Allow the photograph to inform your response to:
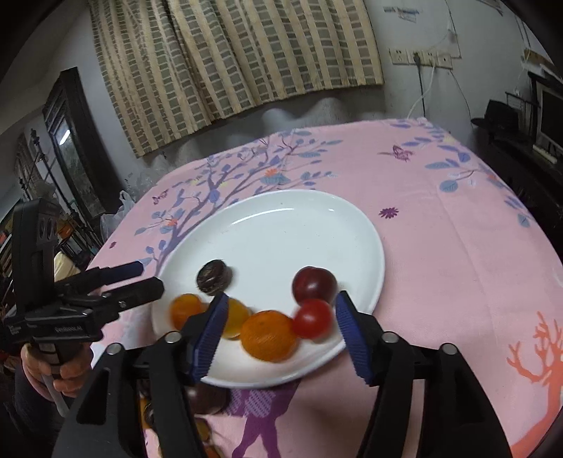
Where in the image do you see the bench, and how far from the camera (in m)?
(439, 246), 0.188 m

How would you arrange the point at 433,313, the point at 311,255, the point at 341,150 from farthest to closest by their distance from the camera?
the point at 341,150 > the point at 311,255 > the point at 433,313

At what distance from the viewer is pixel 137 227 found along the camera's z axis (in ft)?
1.497

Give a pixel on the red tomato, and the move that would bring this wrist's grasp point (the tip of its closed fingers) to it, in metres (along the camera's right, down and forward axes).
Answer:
(312,319), offset (0.020, 0.020, 0.017)

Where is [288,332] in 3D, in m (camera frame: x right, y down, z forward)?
(0.004, 0.066, 0.147)

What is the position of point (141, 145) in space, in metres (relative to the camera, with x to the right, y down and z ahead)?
(-0.866, -0.582, 1.034)

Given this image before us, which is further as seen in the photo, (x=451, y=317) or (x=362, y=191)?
(x=362, y=191)

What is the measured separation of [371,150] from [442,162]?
154mm

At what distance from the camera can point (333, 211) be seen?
10.19 inches

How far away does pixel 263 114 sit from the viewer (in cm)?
93.2

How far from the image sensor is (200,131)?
1.016m

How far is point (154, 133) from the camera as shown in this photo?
3.115 feet

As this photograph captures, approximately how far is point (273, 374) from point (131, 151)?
160.4 cm

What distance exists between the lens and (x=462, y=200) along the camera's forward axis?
21.3cm

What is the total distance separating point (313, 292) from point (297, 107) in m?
0.984

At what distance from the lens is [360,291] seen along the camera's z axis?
0.178m

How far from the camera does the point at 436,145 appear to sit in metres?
0.329

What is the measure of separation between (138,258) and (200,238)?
0.179 meters

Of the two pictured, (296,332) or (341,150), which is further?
(341,150)
